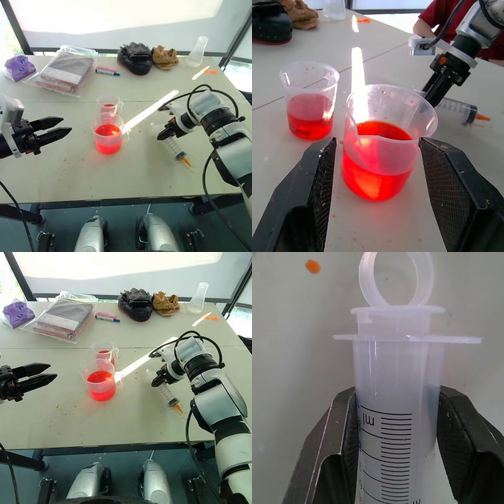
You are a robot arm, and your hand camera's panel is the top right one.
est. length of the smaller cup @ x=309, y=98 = 4.3 inches
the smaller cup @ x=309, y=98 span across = 2.4 inches
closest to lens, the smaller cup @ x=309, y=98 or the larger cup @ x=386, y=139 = the larger cup
